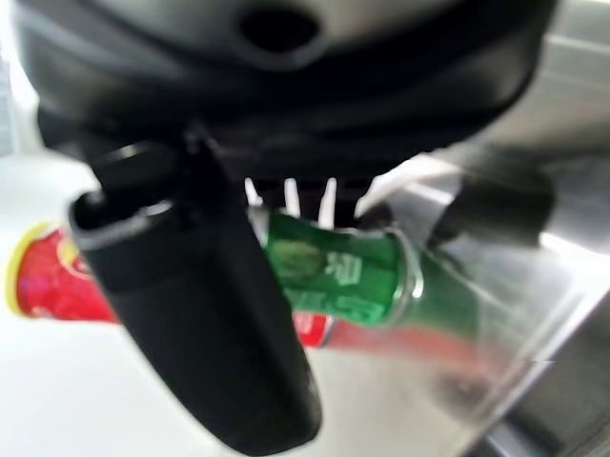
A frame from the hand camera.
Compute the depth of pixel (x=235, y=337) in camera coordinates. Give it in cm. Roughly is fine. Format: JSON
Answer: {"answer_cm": 6}
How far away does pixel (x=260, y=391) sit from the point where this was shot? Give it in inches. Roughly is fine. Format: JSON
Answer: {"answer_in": 3}
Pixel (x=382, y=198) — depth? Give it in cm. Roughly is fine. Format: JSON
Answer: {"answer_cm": 18}
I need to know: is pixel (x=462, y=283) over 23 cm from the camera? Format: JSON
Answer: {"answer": false}
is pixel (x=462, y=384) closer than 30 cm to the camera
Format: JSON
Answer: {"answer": true}
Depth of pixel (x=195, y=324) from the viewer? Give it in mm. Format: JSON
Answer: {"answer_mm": 57}
